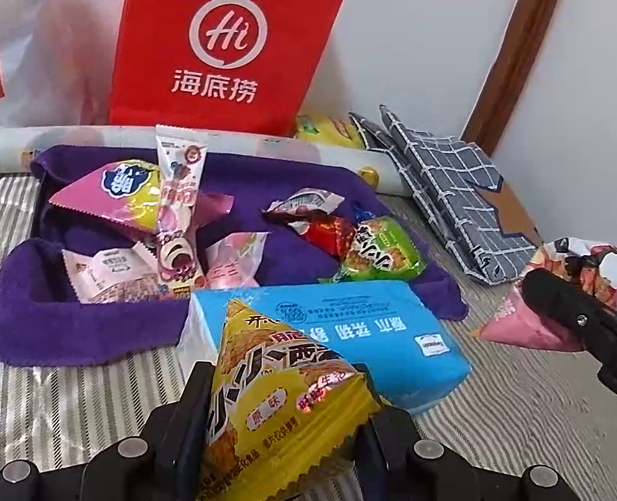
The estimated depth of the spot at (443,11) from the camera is 58.1 centimetres.
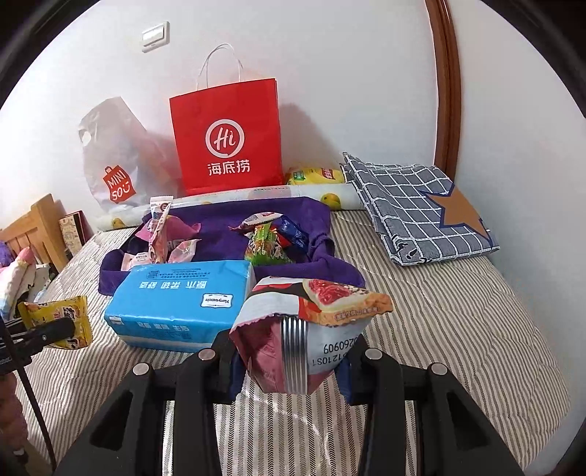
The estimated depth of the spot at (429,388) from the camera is 5.7 centimetres.
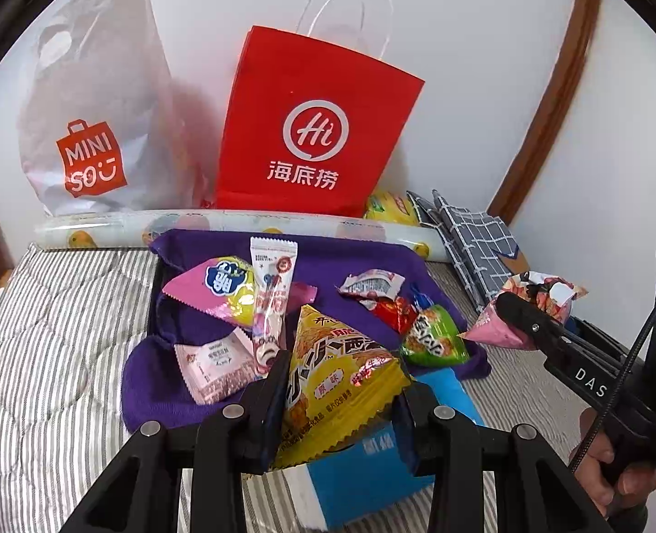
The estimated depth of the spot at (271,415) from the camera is 7.5 centimetres.
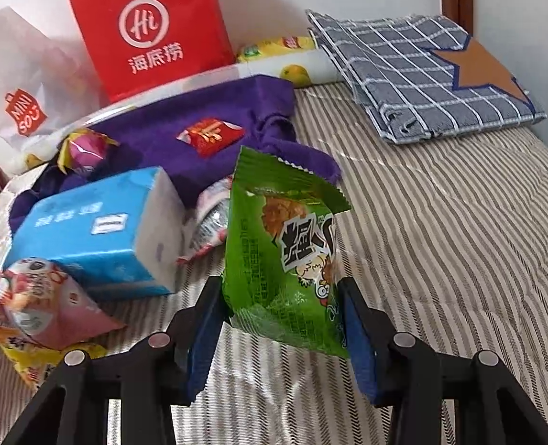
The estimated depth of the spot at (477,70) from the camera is 29.7 centimetres.
